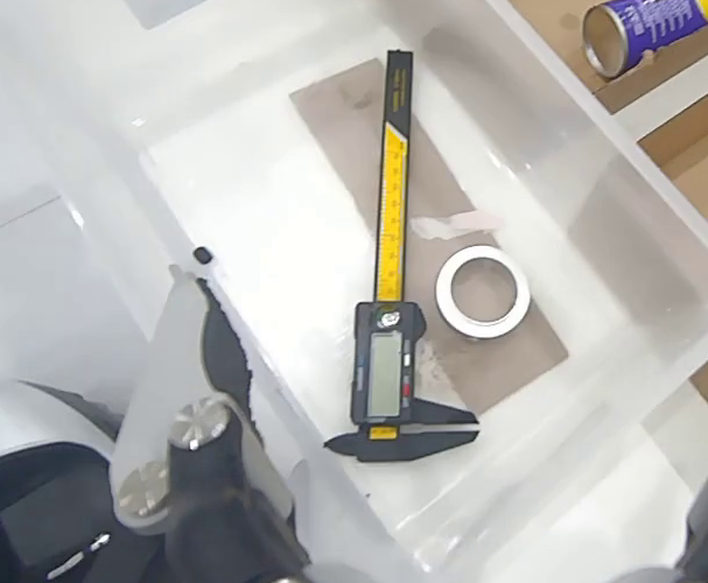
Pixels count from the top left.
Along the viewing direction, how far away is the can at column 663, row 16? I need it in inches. 11.4 inches
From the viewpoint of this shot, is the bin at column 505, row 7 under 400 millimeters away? yes
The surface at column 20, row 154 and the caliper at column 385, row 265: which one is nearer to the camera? the caliper at column 385, row 265
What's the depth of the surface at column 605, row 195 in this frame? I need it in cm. 24.6 centimeters
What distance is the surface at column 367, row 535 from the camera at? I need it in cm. 26.1 centimeters
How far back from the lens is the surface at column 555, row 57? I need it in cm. 22.9 centimeters
